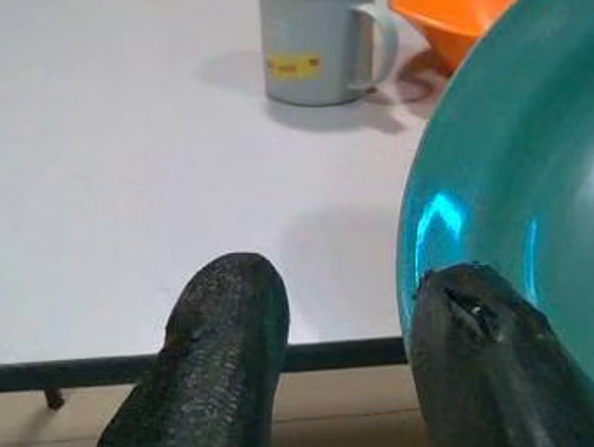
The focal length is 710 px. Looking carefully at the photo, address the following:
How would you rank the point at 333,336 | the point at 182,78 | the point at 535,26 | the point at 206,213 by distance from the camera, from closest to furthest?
the point at 535,26 → the point at 333,336 → the point at 206,213 → the point at 182,78

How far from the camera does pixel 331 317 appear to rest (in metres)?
0.29

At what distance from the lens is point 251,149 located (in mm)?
441

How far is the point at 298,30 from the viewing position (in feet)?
1.46

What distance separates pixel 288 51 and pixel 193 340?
0.40 m

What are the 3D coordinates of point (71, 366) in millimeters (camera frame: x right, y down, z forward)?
(-92, 59, 287)

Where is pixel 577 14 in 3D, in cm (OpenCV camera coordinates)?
(6.5, -4.8, 16.3)

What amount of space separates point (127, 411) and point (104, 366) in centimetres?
23.1

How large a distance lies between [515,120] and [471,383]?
0.11 m

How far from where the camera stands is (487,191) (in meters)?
0.17

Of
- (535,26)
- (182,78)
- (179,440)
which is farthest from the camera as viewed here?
(182,78)

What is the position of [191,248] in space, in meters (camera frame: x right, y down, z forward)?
(-0.053, 0.013, 0.350)

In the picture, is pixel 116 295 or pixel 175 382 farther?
pixel 116 295

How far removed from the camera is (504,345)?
73mm

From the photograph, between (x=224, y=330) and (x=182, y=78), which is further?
(x=182, y=78)

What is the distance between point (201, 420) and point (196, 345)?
0.01 metres

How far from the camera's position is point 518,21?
16.5 centimetres

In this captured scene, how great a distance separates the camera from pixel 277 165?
0.42 m

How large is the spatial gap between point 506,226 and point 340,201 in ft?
0.70

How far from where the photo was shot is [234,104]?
0.50m

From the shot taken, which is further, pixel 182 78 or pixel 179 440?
pixel 182 78

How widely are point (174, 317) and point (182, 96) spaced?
0.45 meters

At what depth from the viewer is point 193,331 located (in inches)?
2.95
